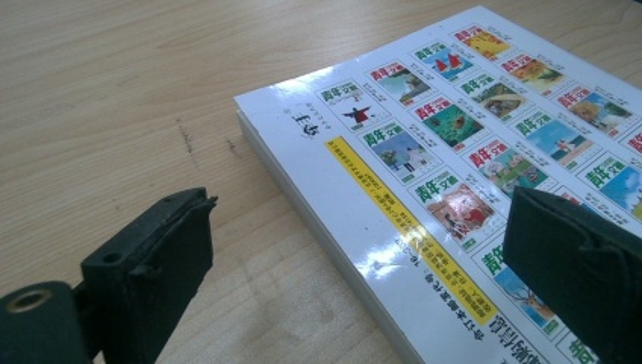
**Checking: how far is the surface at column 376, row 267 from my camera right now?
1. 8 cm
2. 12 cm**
2

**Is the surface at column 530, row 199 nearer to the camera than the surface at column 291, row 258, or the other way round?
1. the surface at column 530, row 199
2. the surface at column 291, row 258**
1

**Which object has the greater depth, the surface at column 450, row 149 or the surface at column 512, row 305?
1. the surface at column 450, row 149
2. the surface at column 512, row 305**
1

